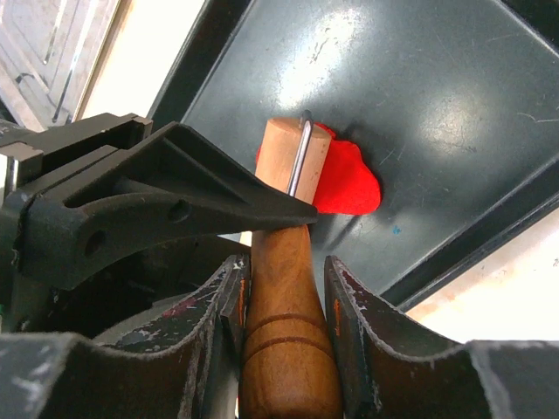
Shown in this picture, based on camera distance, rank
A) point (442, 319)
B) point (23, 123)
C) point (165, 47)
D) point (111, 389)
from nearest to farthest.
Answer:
point (111, 389), point (442, 319), point (165, 47), point (23, 123)

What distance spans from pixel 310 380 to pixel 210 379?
0.093ft

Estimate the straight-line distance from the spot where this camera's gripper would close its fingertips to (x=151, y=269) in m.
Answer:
0.059

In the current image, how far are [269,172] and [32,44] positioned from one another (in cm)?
40.1

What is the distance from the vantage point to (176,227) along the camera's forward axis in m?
0.131

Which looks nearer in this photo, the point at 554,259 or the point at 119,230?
the point at 119,230

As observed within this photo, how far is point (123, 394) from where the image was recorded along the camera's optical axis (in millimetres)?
48

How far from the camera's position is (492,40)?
0.191 metres

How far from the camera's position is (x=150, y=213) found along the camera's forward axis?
117 mm

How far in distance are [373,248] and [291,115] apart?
10.8 centimetres

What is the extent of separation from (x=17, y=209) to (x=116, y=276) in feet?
0.222

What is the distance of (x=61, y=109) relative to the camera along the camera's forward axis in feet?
1.404

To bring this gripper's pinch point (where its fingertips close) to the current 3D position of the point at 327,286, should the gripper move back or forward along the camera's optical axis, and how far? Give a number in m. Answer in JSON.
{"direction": "back", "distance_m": 0.021}

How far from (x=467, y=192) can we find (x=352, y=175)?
2.65 inches

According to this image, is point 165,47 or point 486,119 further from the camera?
point 165,47

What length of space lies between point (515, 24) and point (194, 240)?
194mm

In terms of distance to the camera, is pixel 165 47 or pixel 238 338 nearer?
pixel 238 338

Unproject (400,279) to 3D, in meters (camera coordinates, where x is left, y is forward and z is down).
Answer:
(-0.079, 0.243, 0.046)

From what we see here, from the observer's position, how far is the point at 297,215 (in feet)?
0.574

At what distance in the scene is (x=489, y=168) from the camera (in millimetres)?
202

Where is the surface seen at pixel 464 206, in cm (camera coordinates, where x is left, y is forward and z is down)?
(-10.7, 21.3, -0.2)

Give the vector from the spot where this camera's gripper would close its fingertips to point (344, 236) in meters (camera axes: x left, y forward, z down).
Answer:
(-0.042, 0.112, -0.002)

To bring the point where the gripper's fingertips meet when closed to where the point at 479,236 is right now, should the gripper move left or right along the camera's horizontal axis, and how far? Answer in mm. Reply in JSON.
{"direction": "right", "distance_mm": 106}

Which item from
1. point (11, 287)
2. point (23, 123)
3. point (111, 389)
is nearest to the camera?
point (111, 389)

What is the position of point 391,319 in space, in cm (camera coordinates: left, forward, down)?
(-2.5, 8.4, 2.5)

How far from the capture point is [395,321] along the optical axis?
0.271 feet

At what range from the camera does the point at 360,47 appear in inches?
9.09
